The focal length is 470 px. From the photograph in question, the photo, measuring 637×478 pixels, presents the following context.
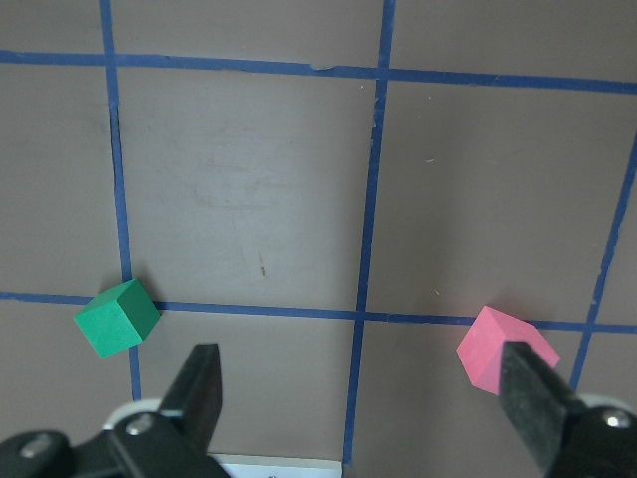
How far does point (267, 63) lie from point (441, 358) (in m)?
0.34

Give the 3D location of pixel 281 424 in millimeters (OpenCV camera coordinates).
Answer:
(-51, 212, 527)

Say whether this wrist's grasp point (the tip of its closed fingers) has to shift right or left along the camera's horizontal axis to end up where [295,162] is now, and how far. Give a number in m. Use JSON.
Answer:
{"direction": "left", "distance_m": 0.041}

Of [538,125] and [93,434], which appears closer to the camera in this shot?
[538,125]

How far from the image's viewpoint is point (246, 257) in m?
0.46

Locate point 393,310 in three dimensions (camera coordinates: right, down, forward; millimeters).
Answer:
(69, 75, 480)

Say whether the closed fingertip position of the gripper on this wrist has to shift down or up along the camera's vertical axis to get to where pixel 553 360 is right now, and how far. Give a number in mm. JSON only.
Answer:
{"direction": "down", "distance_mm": 75}

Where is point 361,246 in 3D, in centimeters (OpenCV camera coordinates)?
(3.5, 0.9, 45.8)

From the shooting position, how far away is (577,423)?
102 mm

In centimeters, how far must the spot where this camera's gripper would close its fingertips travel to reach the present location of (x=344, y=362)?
35.5

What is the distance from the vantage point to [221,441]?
1.760 ft

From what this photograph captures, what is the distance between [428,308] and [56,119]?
1.305 feet

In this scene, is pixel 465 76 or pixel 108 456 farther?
pixel 465 76

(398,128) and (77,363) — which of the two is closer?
(398,128)

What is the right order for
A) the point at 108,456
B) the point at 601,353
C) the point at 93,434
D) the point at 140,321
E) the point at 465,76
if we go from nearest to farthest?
the point at 108,456 → the point at 465,76 → the point at 140,321 → the point at 601,353 → the point at 93,434

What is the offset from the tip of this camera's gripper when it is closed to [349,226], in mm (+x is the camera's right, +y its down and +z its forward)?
(11, -49, 292)

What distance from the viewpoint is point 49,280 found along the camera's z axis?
0.47 m

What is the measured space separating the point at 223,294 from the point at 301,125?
7.36 inches

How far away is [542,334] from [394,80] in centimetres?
30.1

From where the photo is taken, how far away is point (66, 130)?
1.393 ft

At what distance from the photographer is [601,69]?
40.3cm

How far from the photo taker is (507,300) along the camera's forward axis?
0.47 meters

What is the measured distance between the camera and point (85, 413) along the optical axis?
52.6cm

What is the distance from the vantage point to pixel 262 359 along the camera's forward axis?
1.642ft

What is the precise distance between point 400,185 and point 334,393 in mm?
241

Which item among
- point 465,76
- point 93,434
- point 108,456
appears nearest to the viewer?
point 108,456

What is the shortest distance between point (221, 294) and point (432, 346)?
0.23 meters
